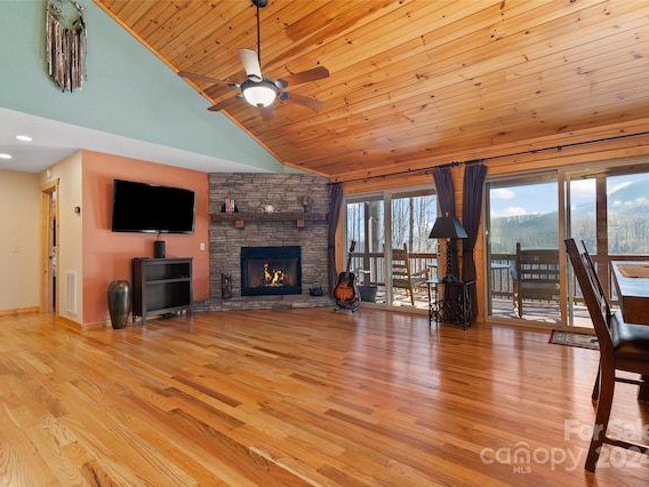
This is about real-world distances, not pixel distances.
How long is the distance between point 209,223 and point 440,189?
396cm

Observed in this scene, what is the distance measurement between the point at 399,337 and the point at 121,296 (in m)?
3.68

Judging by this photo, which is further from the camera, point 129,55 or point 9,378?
point 129,55

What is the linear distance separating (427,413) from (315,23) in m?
3.54

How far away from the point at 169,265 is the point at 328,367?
3.58 m

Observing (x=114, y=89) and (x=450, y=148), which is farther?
(x=450, y=148)

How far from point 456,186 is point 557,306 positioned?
206cm

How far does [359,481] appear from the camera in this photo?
4.91 ft

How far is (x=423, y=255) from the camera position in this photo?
5.45m

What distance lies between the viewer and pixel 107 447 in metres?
1.72

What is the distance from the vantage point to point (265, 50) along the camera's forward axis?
3770 mm

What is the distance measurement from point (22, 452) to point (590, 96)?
17.7 ft

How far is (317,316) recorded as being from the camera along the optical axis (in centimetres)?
511

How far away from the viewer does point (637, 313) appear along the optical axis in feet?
3.81

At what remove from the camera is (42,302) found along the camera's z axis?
554cm

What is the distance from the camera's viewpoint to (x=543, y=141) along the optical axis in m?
4.24

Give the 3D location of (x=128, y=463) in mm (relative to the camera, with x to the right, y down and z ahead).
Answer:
(-975, 1093, 1598)

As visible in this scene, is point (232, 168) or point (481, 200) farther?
point (232, 168)

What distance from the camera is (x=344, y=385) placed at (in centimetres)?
253

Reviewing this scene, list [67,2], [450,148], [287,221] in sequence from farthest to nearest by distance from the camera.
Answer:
[287,221] > [450,148] > [67,2]

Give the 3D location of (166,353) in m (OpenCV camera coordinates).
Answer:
(-1.61, 1.12, 3.28)

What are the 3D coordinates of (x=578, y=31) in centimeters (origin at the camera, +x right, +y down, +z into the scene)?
(215, -179, 282)

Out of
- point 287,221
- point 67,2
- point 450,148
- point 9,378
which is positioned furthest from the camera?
point 287,221
